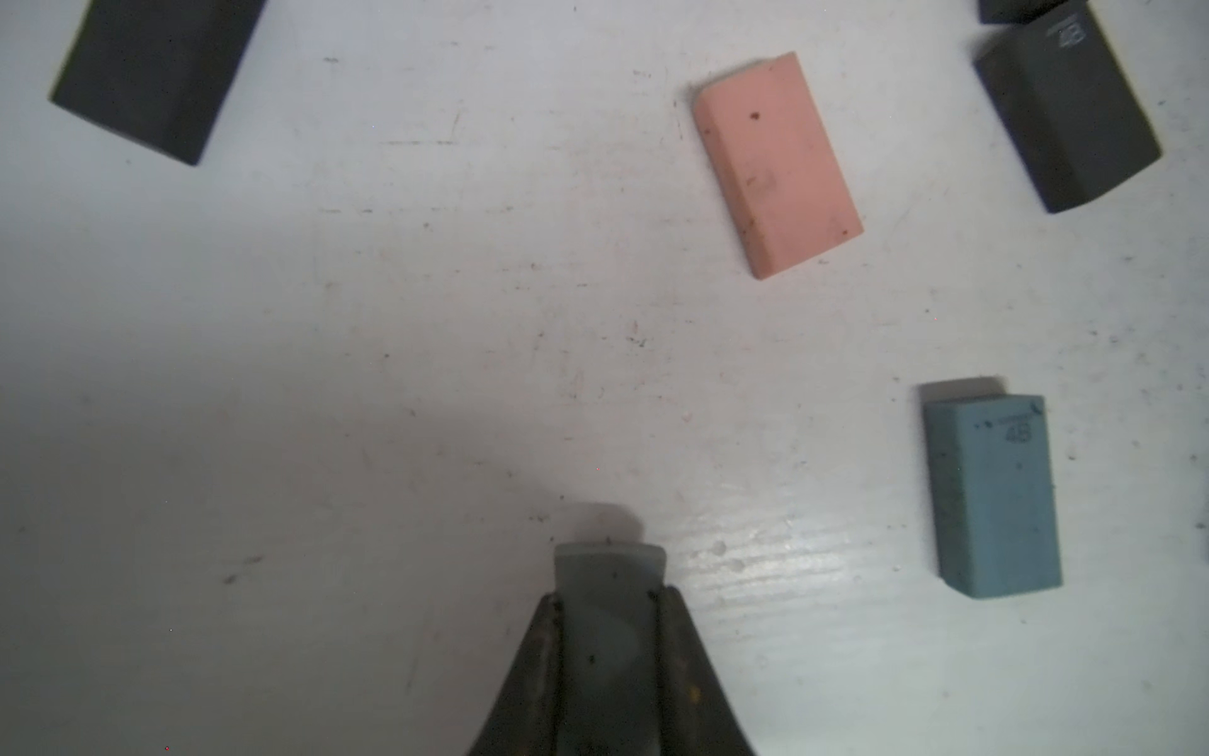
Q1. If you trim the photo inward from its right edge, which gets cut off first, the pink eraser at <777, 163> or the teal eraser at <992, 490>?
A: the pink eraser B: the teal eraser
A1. B: the teal eraser

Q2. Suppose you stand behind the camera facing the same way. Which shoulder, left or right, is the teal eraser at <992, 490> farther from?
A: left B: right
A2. A: left

